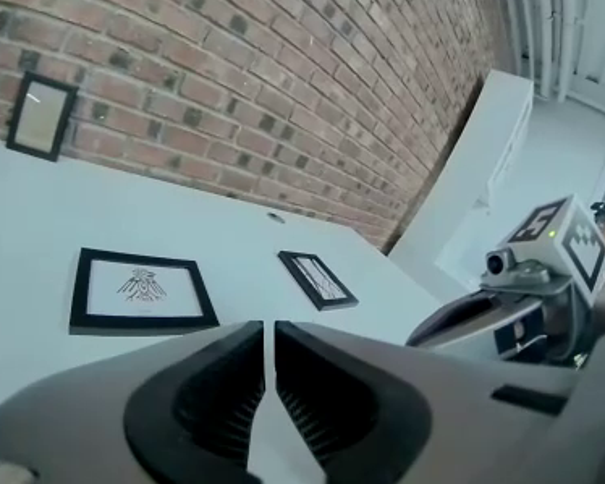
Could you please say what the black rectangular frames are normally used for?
Displaying pictures or artwork.

Distance from camera to the point at [317, 277]: does it exceed 21 cm? True or false?
true

I need the actual distance from the small drawing at [143, 287] to the point at [317, 277], not the on-screen one. Answer in cm.
33.2

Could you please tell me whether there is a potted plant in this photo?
No, there isn't.

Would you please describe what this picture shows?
A gripper with black jaws faces a white surface with black-framed pictures, with a brick wall behind and another device carrying a camera and black-and-white square markers on the right.

